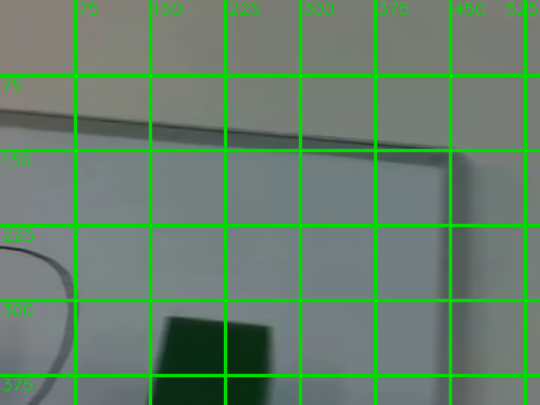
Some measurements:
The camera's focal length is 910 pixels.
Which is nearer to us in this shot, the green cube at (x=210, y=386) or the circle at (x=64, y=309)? the green cube
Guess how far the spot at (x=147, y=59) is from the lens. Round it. 25 in
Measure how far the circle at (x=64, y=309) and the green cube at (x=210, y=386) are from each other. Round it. 5 in
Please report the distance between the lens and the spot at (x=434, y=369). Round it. 18 in
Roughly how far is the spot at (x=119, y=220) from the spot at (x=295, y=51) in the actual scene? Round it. 8 in
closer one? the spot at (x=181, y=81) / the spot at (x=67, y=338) the spot at (x=67, y=338)
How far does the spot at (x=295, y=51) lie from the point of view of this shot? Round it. 25 in
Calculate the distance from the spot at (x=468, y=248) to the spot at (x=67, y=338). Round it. 9 in
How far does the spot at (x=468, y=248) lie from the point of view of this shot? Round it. 20 in
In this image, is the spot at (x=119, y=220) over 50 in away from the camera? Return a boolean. false
